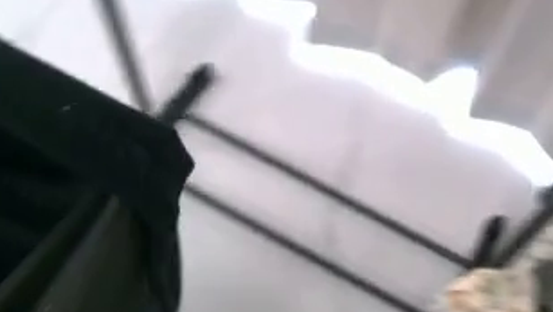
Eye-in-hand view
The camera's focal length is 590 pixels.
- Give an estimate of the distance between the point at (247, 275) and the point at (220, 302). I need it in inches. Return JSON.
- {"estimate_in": 2.7}
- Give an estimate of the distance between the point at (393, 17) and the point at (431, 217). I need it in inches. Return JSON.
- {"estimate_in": 16.0}
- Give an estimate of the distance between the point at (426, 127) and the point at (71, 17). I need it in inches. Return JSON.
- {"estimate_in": 32.1}
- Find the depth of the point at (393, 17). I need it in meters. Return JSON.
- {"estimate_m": 1.140}
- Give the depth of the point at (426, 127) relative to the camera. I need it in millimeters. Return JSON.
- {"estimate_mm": 1219}
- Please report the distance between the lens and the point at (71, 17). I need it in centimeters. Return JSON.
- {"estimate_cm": 135.1}
